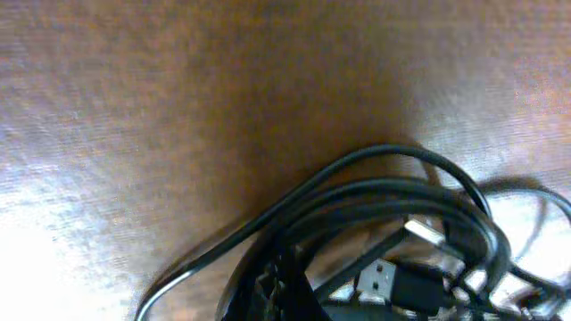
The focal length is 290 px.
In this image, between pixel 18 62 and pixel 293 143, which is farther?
pixel 293 143

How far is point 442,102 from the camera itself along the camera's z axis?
0.090 metres

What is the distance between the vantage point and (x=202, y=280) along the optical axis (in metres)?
0.095

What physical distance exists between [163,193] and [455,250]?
0.103 meters

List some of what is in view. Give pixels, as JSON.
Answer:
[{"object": "tangled thin black cords", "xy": [392, 186]}]

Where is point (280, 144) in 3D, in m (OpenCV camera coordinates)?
(-0.002, -0.005, 0.081)

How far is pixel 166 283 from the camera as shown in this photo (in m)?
0.091

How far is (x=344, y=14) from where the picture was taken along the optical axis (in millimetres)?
70

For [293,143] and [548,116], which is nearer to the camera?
[293,143]

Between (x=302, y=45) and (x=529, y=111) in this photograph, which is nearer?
(x=302, y=45)

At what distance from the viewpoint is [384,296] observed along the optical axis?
10.1 centimetres

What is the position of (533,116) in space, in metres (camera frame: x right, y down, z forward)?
(0.089, -0.016, 0.103)

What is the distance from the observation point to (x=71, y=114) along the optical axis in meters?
0.064

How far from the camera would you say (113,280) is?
0.282 ft

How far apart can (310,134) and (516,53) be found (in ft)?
0.229

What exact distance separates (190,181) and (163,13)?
0.134 ft

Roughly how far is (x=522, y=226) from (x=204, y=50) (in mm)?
155

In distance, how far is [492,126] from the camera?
10.0cm
